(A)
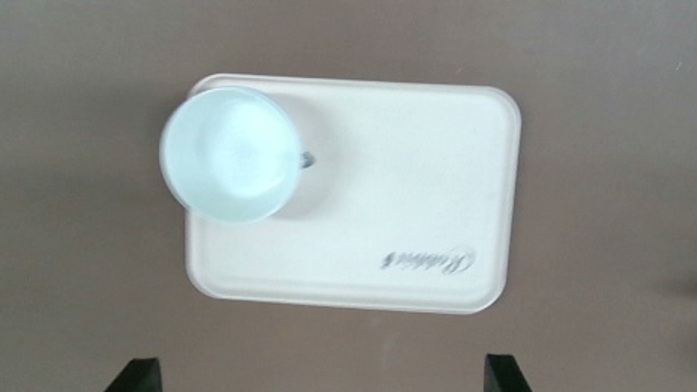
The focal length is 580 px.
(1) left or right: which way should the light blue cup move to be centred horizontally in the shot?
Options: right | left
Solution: right
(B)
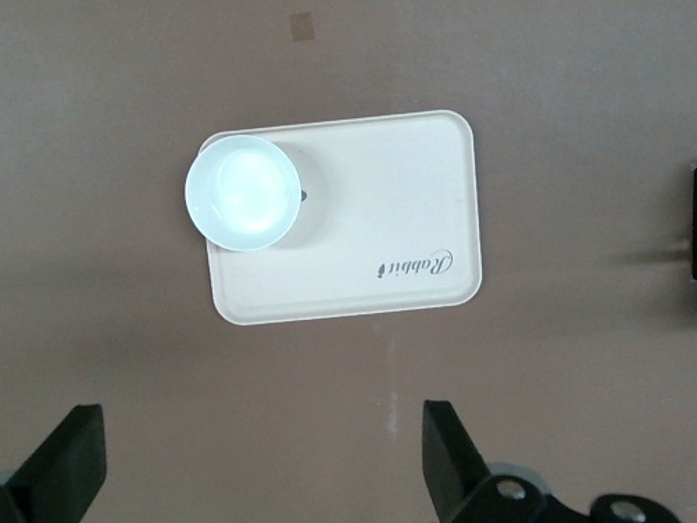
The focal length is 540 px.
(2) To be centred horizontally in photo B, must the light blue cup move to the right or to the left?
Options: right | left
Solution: right
